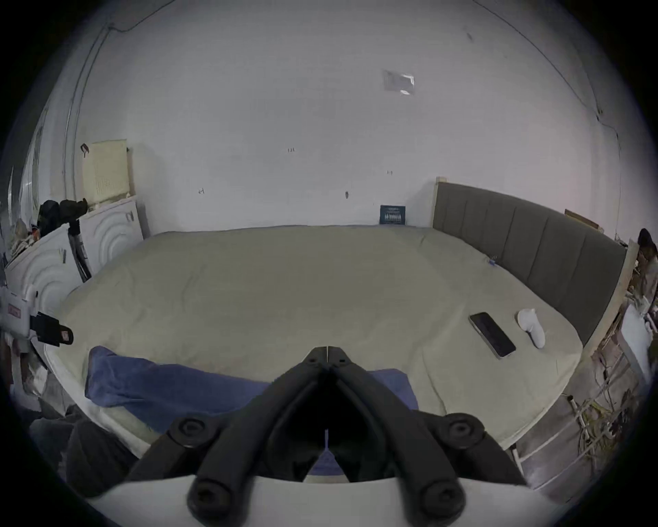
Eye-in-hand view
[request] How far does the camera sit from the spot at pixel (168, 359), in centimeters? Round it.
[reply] 27 cm
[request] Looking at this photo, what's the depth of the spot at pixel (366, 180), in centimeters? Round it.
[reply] 113 cm
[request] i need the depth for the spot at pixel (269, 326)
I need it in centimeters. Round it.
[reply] 40 cm
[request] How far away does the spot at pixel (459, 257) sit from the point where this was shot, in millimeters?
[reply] 679 mm
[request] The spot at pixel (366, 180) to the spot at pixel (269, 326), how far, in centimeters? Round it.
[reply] 104 cm
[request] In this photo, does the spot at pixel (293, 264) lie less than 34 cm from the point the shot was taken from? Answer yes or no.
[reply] no
